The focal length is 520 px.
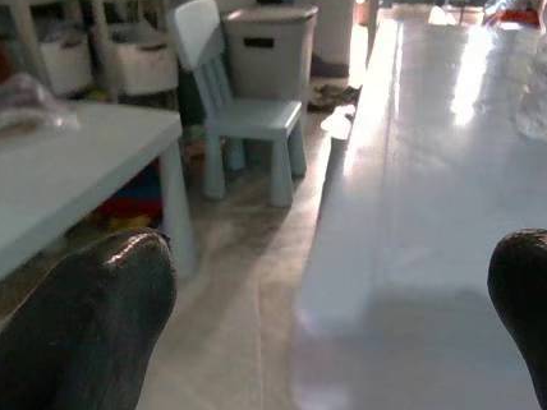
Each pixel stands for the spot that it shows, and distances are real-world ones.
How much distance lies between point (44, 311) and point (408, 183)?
0.831 feet

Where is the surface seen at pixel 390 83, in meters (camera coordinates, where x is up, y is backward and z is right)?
(0.116, -0.492, 0.112)

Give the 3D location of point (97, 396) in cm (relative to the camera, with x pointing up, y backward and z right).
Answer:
(-2.6, -6.9, -2.3)

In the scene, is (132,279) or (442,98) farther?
(442,98)

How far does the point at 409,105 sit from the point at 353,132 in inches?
3.27

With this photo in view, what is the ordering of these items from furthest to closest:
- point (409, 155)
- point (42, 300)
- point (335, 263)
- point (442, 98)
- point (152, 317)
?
point (442, 98) > point (409, 155) > point (335, 263) > point (152, 317) > point (42, 300)

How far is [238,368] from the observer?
1.101 m

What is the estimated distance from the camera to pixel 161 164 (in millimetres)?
1216

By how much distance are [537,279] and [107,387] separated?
7.0cm

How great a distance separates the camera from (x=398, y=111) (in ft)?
1.352

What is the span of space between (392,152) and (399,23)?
1.620 ft

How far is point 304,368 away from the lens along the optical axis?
194mm

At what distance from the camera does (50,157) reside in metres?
1.010

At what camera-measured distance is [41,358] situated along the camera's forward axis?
62mm

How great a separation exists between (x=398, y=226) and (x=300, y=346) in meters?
0.088

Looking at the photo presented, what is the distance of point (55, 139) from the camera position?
3.557 ft

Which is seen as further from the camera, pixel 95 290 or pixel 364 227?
pixel 364 227

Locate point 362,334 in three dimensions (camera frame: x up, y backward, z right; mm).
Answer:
(-46, -182, 32)

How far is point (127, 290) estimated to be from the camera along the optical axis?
0.079 m

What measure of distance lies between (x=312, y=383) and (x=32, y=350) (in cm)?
14.8

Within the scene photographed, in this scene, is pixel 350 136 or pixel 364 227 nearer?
pixel 364 227

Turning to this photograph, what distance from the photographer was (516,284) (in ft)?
0.298

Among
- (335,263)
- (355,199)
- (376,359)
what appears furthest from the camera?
(355,199)
